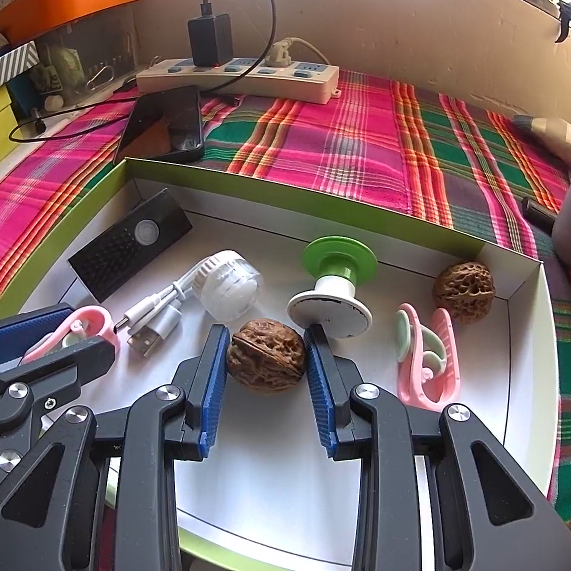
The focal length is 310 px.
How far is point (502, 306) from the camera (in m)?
0.13
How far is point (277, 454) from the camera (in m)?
0.10
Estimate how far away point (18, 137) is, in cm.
30.4
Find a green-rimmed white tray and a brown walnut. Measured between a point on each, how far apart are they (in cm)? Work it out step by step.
Green-rimmed white tray: at (301, 209), depth ≈ 14.8 cm
Brown walnut: at (266, 355), depth ≈ 10.4 cm
Gap across the image ≈ 6.0 cm
Depth gap = 14.8 - 10.4 = 4.4 cm
Distance = √(gap across the image² + depth gap²) = √(6.0² + 4.4²) = 7.4 cm
